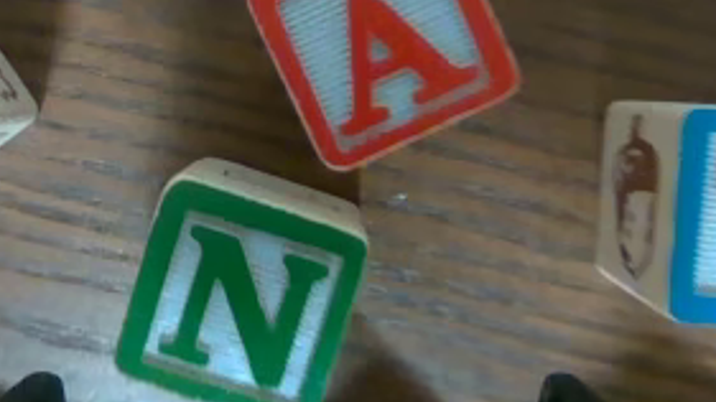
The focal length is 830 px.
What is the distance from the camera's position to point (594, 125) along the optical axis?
0.145 m

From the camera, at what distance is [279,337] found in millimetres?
116

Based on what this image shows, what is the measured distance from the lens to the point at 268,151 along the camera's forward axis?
0.143 meters

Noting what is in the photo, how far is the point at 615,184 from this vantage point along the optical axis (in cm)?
13.9

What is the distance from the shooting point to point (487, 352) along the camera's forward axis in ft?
0.490

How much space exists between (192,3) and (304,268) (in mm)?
53

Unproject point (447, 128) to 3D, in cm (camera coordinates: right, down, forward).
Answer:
(1.5, -1.3, 14.4)

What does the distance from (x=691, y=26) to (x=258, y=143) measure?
0.251 feet

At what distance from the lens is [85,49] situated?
13.8cm

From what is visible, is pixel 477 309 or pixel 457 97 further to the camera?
pixel 477 309

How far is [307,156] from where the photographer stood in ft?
0.468

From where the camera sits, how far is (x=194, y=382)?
4.57 inches

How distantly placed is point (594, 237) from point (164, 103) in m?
0.078

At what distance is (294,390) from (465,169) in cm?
5.0

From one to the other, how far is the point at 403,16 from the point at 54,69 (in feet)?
0.212

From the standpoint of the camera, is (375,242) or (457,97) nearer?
(457,97)

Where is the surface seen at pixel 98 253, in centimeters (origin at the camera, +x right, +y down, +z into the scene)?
(-4.6, 0.9, 14.3)

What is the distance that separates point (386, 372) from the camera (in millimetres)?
149

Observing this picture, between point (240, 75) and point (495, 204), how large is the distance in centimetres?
4.9

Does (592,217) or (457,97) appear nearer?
(457,97)

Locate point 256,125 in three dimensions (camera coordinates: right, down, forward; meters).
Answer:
(-0.018, -0.013, 0.142)
